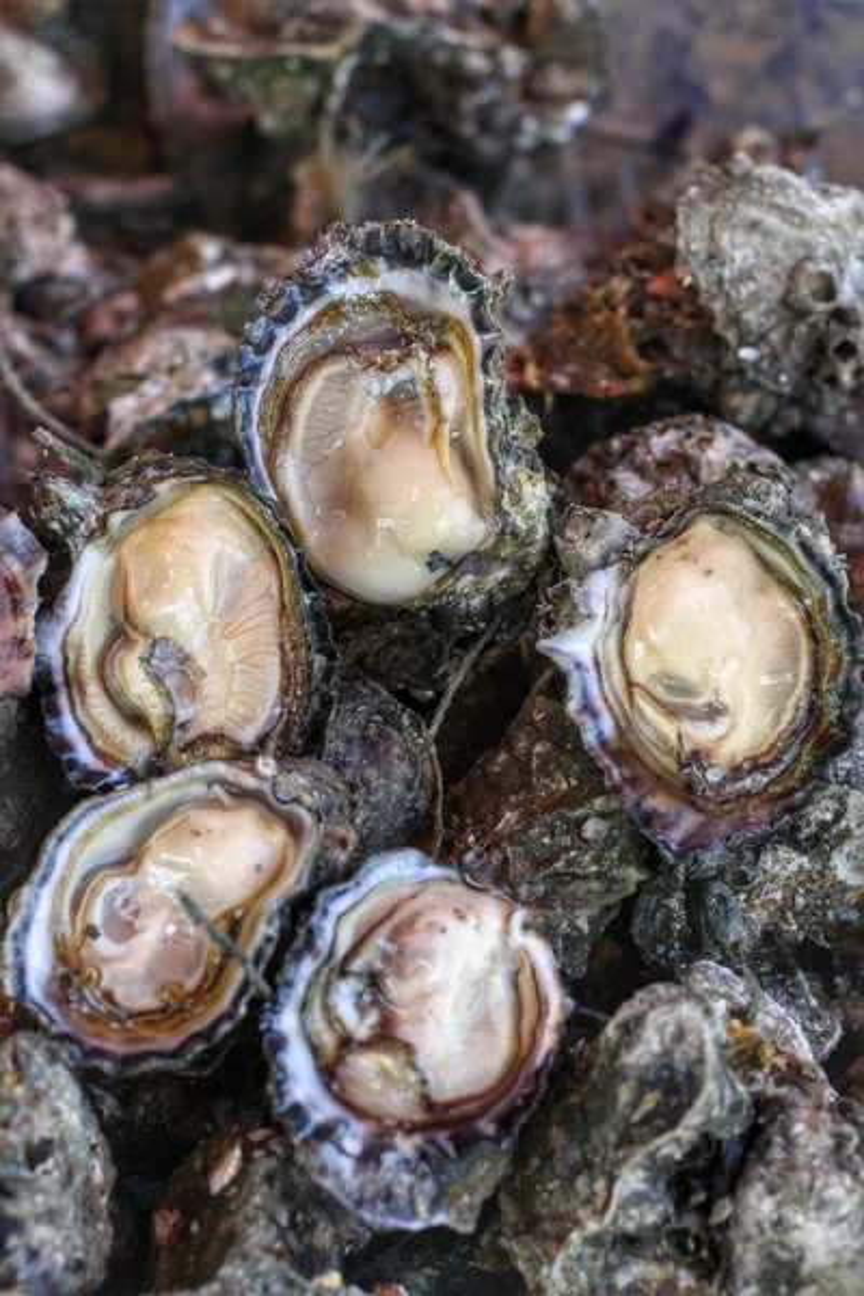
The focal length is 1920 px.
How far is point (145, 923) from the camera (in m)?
0.280
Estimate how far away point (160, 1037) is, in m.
0.271
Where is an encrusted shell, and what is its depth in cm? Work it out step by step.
Pixel: (415, 312)
Opposite edges: (320, 238), (523, 588)
Size in pixels = sqrt((523 - 320)**2 + (588 - 238)**2) = 405 px
Physical size ~ 6.3 cm
Distance = focal length * physical size / size in pixels = 1920 * 6.3 / 405 = 29.9 cm
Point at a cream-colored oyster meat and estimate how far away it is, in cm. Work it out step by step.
Pixel: (387, 461)
Opposite edges: (376, 601), (394, 307)
Size in pixels = sqrt((394 - 376)**2 + (601 - 307)**2) = 295 px
Physical size ~ 4.7 cm
Distance = focal length * physical size / size in pixels = 1920 * 4.7 / 295 = 30.6 cm
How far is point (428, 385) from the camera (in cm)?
30.4
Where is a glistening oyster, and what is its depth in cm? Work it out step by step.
Pixel: (394, 424)
Opposite edges: (333, 230), (463, 623)
Size in pixels = sqrt((463 - 333)**2 + (623 - 230)**2) = 414 px
Physical size ~ 6.6 cm
Distance = focal length * physical size / size in pixels = 1920 * 6.6 / 414 = 30.6 cm
